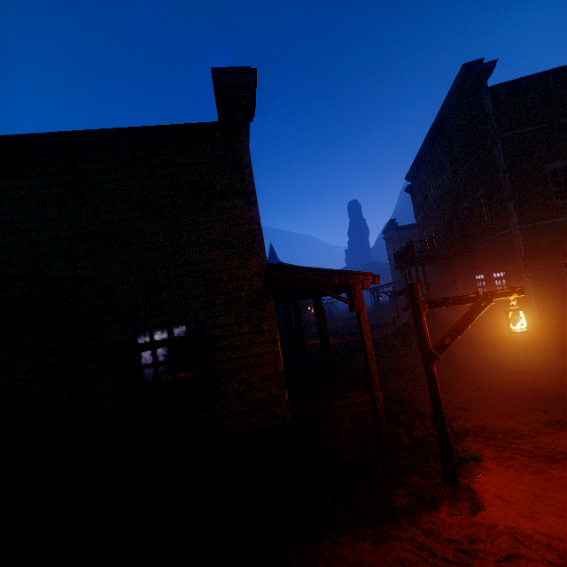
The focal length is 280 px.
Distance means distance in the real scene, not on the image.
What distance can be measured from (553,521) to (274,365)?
14.6 feet

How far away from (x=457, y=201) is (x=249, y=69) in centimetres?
1563

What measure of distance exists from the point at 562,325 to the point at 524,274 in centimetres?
249

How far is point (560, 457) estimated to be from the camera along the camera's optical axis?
496 cm

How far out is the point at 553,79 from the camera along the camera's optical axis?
11.8 metres

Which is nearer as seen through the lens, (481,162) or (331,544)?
(331,544)

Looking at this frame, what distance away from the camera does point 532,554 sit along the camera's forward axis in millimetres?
3371

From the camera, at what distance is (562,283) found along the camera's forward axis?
37.6ft

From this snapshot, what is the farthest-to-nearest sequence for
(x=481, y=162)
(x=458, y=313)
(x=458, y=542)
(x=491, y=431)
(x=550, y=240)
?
1. (x=458, y=313)
2. (x=481, y=162)
3. (x=550, y=240)
4. (x=491, y=431)
5. (x=458, y=542)

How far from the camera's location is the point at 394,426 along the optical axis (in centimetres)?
696

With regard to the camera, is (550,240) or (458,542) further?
(550,240)

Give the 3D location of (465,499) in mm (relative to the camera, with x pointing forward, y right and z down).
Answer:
(4320, 2774, 3287)

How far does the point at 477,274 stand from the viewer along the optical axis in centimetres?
1582

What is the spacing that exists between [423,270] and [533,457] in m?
12.7

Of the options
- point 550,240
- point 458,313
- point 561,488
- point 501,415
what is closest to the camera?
point 561,488

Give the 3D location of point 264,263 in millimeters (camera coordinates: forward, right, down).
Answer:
(5738, -386, -403)

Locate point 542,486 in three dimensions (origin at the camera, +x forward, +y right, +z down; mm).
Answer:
(4371, 3995, 3135)

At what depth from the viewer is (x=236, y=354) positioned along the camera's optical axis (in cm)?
552

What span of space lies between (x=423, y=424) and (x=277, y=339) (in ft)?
12.4

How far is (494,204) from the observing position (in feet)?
42.7

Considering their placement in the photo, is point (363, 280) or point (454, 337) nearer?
point (454, 337)

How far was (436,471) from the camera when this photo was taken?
5.02 meters

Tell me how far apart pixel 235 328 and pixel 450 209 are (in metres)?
17.8
